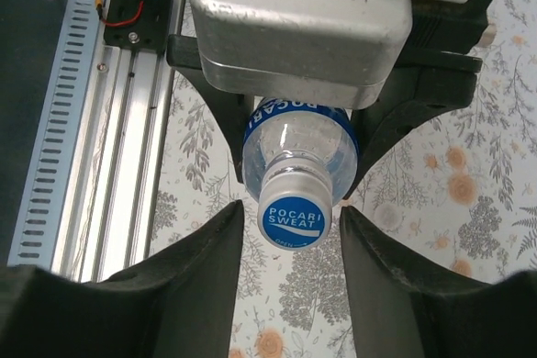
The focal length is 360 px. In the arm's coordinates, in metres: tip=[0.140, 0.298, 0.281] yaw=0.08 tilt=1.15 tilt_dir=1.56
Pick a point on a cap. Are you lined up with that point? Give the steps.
Cap: at (294, 214)
Going straight down, the gripper lands at: (291, 212)
Gap right in the picture: about -0.001 m
Gap up in the picture: about -0.002 m
Picture right, in the arm's axes = (cos(yaw), sin(yaw)) = (cos(0.08), sin(0.08)) = (0.997, 0.080)
Picture up, in the arm's axes = (-sin(yaw), cos(yaw)) = (-0.080, 0.997)
Move = gap right * picture right + gap up * picture up = -0.001 * (0.997, 0.080) + (-0.002) * (-0.080, 0.997) = (-0.001, -0.002) m
Target = tip + move = (0.140, 0.298) + (-0.001, -0.002) = (0.139, 0.296) m
Distance to move = sqrt((-0.001)^2 + (-0.002)^2) = 0.002 m
Lined up (within 0.02 m)? 0.002 < 0.02, so yes
